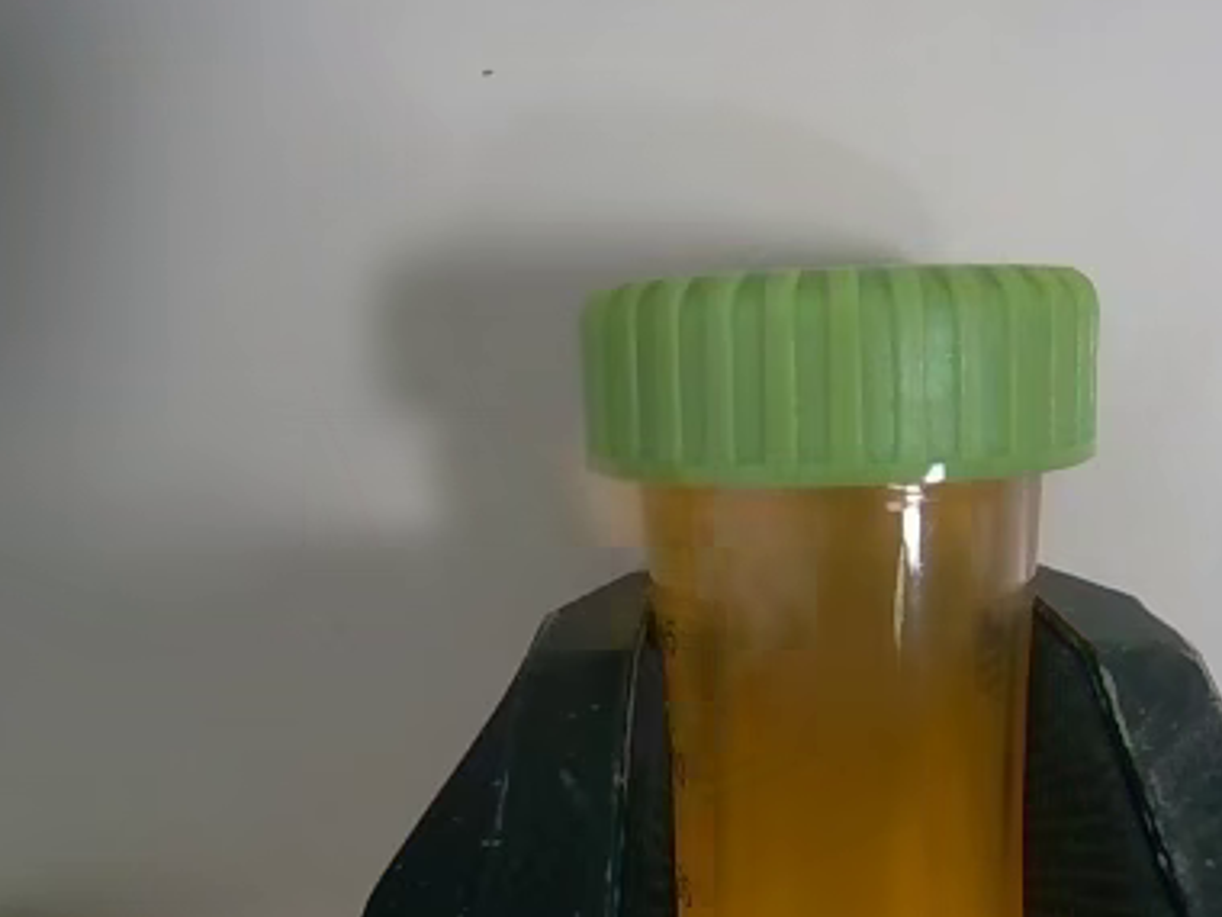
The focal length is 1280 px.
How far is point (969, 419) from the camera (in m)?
0.077
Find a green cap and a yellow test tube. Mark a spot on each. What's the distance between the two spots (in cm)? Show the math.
Green cap: at (866, 374), depth ≈ 7.6 cm
Yellow test tube: at (837, 439), depth ≈ 7.6 cm
Gap in the image plane ≈ 0.4 cm
Depth gap = 7.6 - 7.6 = 0.0 cm
Straight-line distance = sqrt(gap in the image plane^2 + depth gap^2) = sqrt(0.4^2 + 0.0^2) = 0.4 cm
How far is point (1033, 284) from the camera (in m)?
0.079
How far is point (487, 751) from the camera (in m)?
0.074
